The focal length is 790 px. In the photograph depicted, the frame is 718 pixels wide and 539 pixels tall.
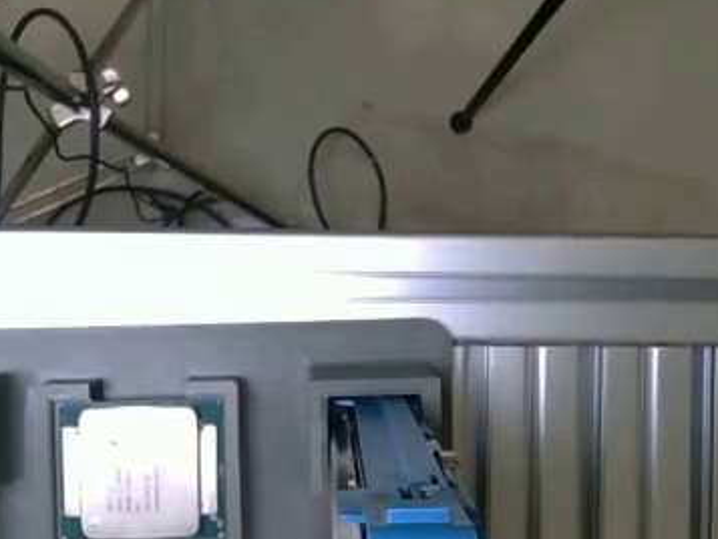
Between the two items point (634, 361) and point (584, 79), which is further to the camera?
point (584, 79)

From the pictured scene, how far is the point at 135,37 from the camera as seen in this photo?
1.107 m

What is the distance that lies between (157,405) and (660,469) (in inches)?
6.85

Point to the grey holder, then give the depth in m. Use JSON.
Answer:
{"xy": [268, 367], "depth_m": 0.264}

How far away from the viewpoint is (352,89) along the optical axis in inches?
44.08

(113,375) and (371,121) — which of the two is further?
(371,121)

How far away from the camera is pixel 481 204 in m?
1.124

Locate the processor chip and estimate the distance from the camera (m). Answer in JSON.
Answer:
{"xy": [141, 473], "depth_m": 0.248}

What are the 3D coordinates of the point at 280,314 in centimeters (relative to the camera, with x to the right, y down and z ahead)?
(-2.7, 1.5, 27.0)

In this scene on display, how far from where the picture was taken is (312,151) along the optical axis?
111.2 centimetres

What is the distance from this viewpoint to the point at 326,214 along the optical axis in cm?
111.0

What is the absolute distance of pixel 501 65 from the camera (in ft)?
3.078

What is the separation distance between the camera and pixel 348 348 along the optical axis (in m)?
0.266

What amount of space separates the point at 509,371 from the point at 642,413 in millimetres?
49

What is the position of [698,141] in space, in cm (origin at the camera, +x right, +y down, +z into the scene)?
(48.9, -18.4, 114.3)

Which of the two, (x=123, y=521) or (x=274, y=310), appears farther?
(x=274, y=310)

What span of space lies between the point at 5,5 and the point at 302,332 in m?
1.041

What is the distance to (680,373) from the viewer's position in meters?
0.279

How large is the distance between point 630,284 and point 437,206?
2.784ft
